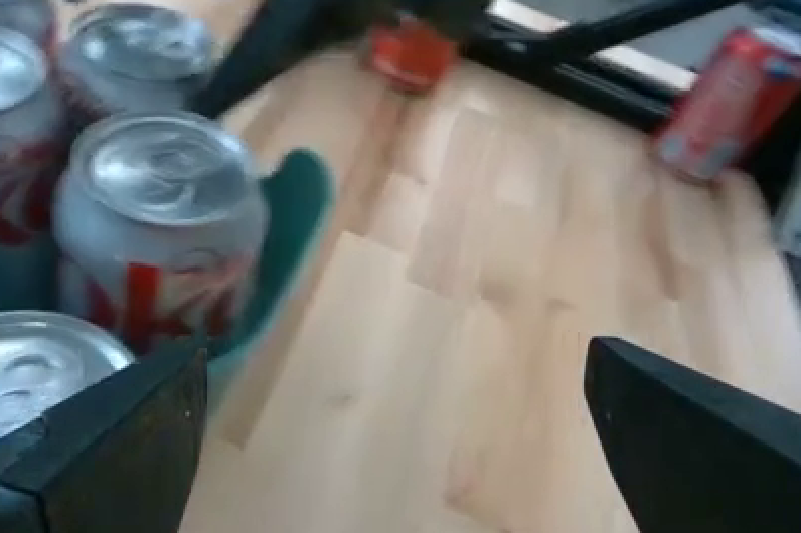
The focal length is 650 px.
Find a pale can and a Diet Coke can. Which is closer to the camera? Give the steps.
Pale can: pixel (137, 53), depth: about 23.2 cm
Diet Coke can: pixel (159, 202), depth: about 18.6 cm
Compare the depths: 18.6 < 23.2
Closer: Diet Coke can
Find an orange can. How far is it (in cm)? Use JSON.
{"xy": [409, 51], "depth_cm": 49.5}
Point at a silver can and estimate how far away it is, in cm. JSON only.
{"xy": [3, 365], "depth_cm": 14.2}
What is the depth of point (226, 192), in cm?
19.6
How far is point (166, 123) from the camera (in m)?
0.210
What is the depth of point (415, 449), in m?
0.297
